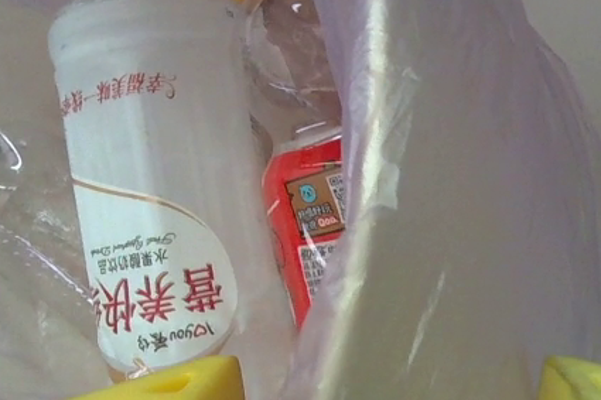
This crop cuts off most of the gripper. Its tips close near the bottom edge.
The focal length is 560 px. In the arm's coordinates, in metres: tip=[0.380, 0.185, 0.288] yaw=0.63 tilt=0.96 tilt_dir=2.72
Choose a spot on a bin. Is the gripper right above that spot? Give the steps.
Bin: at (415, 272)
Spot straight below the gripper: (391, 383)
Gap right in the picture: about 0.017 m
Gap up in the picture: about 0.015 m
Picture right, in the arm's axes = (cos(yaw), sin(yaw)) = (cos(0.63), sin(0.63)) = (0.808, 0.589)
Picture up, in the arm's axes = (-sin(yaw), cos(yaw)) = (-0.589, 0.808)
Move = gap right * picture right + gap up * picture up = 0.017 * (0.808, 0.589) + 0.015 * (-0.589, 0.808) = (0.005, 0.022) m
Goal = tip + move = (0.380, 0.185) + (0.005, 0.022) = (0.385, 0.207) m
Distance to move = sqrt(0.005^2 + 0.022^2) = 0.023 m
Lined up (within 0.02 m)? 0.023 >= 0.02, so no
